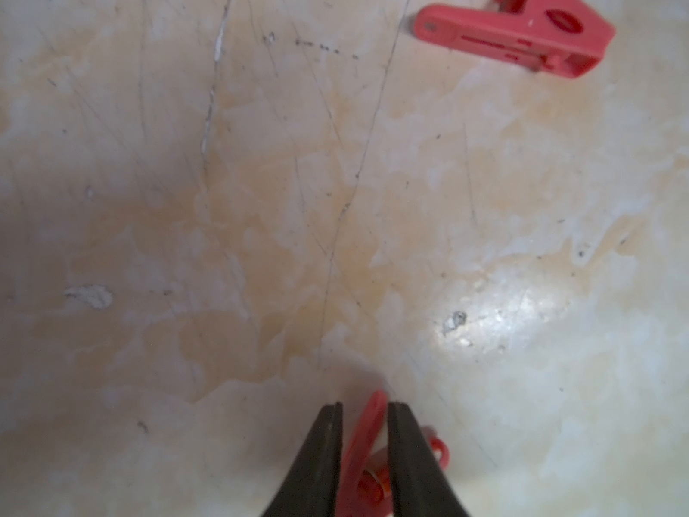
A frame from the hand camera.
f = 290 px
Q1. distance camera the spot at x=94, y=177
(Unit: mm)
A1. 101 mm.

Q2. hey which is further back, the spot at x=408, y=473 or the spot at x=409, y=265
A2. The spot at x=409, y=265.

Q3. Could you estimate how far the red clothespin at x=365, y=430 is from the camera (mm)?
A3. 99 mm.

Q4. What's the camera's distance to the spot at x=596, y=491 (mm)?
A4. 101 mm.

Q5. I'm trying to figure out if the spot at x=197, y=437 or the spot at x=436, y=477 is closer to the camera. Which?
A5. The spot at x=436, y=477.

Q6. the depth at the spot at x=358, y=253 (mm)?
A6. 99 mm.

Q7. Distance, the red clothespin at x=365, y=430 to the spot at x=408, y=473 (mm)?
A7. 36 mm.

